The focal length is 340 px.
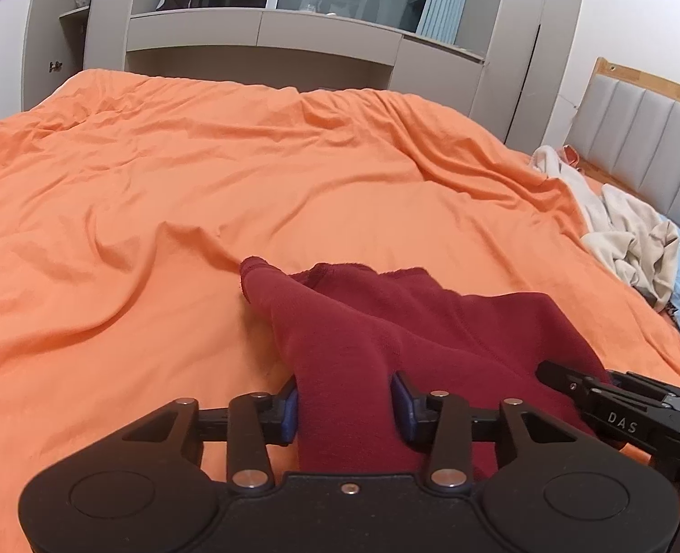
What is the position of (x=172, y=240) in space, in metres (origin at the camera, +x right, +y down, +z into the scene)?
(-0.172, -0.039, 0.318)

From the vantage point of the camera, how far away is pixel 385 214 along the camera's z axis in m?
0.48

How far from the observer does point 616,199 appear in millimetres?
645

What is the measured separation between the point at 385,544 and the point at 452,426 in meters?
0.04

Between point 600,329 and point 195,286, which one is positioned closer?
point 195,286

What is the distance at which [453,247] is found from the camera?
1.459 ft

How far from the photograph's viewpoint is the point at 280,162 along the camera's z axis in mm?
567

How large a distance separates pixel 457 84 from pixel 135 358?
6.007 ft

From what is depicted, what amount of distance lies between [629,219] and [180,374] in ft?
2.94

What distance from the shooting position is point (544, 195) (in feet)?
2.26

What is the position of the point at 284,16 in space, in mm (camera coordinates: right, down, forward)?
(-269, -1222, 1229)

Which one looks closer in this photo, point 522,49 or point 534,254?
point 534,254

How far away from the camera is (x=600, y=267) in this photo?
1.561 feet

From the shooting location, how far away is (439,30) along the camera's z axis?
5.373 feet

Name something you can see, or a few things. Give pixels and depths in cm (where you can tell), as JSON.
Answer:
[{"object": "dark red knitted garment", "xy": [392, 331]}, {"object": "orange bedsheet", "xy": [211, 191], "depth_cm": 44.3}, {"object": "grey padded headboard", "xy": [641, 118]}]

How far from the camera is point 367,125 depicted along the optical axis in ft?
2.40

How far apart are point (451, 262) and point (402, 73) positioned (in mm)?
1450

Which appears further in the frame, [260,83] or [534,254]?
[260,83]
